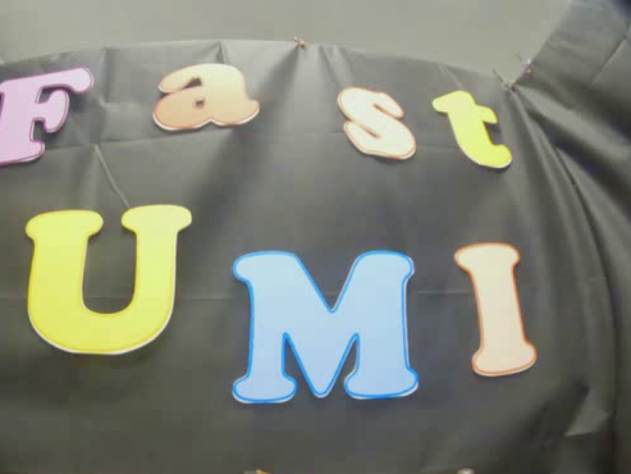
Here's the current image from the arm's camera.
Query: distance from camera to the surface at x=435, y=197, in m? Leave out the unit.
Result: 0.952
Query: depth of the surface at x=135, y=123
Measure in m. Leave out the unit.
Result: 0.897
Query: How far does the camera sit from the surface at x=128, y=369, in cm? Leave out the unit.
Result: 65.6
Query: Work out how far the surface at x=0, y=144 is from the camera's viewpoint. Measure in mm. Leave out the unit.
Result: 802
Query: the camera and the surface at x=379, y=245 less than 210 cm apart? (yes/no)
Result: yes
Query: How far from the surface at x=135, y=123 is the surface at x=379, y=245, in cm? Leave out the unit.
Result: 64.5
